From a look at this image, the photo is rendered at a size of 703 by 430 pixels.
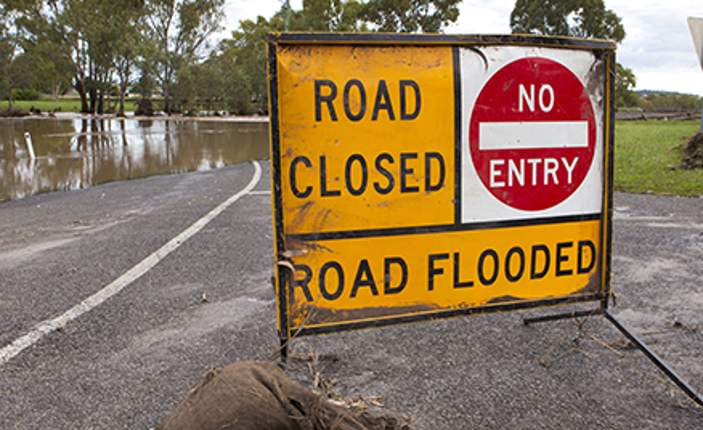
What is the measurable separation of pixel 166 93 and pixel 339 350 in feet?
216

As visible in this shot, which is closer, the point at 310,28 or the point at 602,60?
the point at 602,60

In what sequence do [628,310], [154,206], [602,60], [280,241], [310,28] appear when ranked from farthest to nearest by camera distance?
[310,28]
[154,206]
[628,310]
[602,60]
[280,241]

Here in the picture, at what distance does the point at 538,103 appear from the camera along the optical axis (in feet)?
11.0

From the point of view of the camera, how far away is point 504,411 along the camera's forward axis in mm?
2894

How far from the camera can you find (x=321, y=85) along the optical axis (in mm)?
3025

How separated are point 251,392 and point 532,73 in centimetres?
222

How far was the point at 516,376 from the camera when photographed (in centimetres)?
329

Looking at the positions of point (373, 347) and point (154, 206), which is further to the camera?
point (154, 206)

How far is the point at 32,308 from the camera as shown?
180 inches

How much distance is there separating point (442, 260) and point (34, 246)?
569 cm

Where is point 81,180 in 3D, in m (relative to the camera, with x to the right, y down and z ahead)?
(-6.81, -0.85, 15.45)

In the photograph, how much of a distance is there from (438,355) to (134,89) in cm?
6988

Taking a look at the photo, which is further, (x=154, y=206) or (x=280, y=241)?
(x=154, y=206)

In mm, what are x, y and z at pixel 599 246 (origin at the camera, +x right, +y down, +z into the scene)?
(1429, 183, 3511)

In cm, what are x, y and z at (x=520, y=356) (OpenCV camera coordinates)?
(100, 84, 356)

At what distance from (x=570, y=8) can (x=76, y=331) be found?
6538 centimetres

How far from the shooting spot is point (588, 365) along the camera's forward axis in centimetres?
346

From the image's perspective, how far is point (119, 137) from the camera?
104 feet

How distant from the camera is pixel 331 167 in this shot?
305 centimetres

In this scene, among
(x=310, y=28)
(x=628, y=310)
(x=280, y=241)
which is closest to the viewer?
(x=280, y=241)

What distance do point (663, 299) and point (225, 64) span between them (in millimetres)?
66926

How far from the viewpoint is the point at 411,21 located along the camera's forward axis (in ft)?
210
